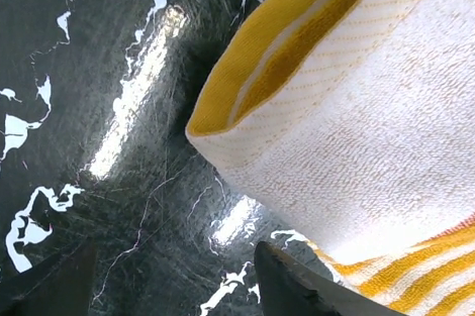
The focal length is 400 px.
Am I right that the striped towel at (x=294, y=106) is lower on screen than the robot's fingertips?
No.
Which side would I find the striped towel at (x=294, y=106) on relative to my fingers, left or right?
Right, as far as I can tell.
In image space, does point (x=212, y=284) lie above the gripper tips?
No.
